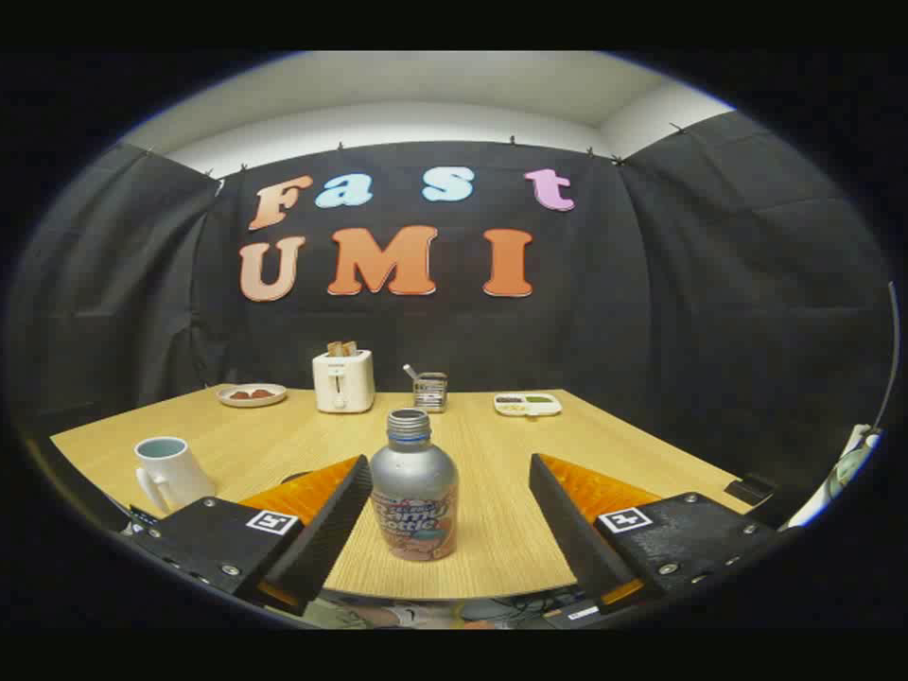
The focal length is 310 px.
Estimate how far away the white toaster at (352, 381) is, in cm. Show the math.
Physical size ~ 12.7 cm
Opposite edges: (314, 385), (373, 379)
Apparent size = sqrt((373 - 314)**2 + (385 - 379)**2) = 59 px
Distance = focal length * physical size / apparent size = 310 * 12.7 / 59 = 66.7 cm
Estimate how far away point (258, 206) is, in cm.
79.2
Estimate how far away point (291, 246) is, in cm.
81.5
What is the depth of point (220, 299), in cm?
78.4
